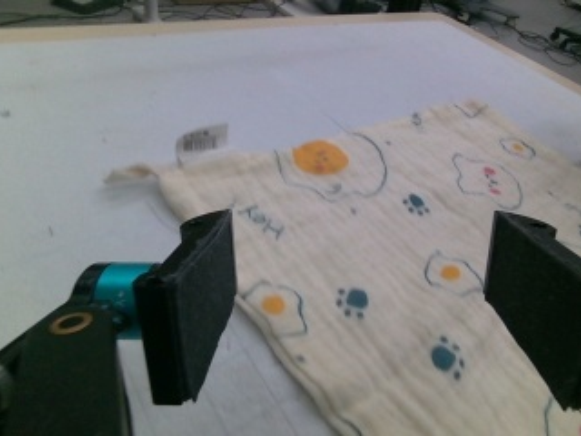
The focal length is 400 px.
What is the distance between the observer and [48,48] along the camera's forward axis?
0.302 m

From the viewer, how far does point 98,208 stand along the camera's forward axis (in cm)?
19.9

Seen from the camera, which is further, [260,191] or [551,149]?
[551,149]

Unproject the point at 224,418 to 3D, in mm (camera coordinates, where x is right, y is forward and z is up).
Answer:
(-23, 138, -69)

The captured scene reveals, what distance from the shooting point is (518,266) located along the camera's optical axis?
3.37 inches

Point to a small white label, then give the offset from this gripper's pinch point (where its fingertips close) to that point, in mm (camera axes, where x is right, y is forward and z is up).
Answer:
[202, 138], offset (-73, 137, 56)

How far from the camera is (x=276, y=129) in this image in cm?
26.9

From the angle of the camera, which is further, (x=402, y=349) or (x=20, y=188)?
(x=20, y=188)

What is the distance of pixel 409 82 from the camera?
0.361 m

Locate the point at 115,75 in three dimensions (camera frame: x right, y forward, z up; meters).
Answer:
(-0.123, 0.288, 0.101)

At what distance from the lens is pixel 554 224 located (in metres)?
0.242

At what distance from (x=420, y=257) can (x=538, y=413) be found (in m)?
0.085

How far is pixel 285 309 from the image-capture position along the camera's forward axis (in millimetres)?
171

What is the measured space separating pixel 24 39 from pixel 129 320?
1.051ft

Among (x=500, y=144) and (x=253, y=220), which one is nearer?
(x=253, y=220)

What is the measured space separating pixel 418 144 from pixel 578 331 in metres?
0.236

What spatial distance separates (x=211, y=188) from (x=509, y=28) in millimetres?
3586

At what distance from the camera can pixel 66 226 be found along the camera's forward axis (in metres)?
0.188
